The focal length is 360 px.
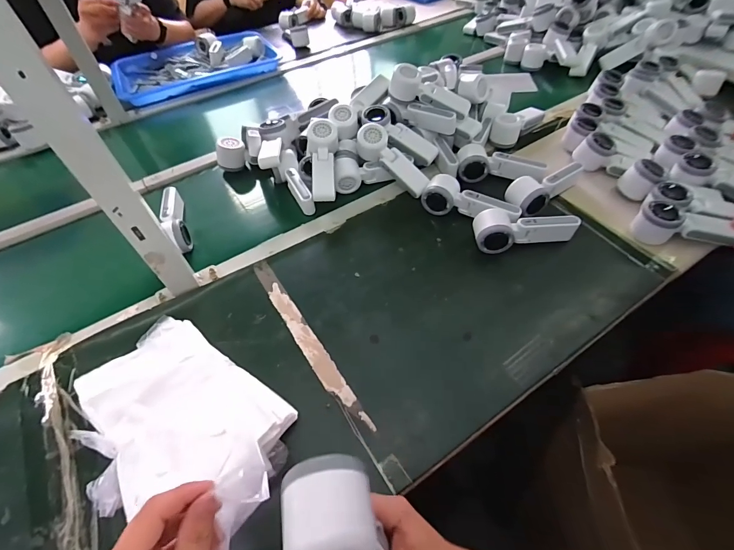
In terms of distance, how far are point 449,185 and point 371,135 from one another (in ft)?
0.576

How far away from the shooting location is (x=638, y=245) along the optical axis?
1.980ft

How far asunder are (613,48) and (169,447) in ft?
4.200

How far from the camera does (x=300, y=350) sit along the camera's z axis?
509 millimetres

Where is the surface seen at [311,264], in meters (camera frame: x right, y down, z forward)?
(-0.094, -0.018, 0.607)

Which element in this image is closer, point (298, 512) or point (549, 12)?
point (298, 512)

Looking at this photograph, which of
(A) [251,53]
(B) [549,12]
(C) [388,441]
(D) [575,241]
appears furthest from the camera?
(A) [251,53]

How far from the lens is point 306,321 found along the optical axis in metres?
0.539

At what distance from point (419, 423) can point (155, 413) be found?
30.1 centimetres

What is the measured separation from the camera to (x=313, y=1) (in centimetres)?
140.0

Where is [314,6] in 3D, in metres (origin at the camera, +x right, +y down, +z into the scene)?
(-0.199, -1.027, 1.382)

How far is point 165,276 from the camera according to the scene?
529mm

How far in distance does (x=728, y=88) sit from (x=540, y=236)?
0.683 meters

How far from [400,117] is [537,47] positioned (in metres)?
0.533

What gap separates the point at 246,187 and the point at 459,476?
0.784 metres

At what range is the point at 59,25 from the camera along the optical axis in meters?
0.800

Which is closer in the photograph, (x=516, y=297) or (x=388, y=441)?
(x=388, y=441)

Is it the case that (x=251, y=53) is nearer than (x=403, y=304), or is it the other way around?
(x=403, y=304)

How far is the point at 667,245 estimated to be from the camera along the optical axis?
61.0cm

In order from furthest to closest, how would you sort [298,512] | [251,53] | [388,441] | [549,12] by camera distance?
[251,53], [549,12], [388,441], [298,512]

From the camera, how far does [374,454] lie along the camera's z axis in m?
0.424

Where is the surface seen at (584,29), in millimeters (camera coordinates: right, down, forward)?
(593, -669, 986)

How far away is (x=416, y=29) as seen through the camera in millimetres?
1286
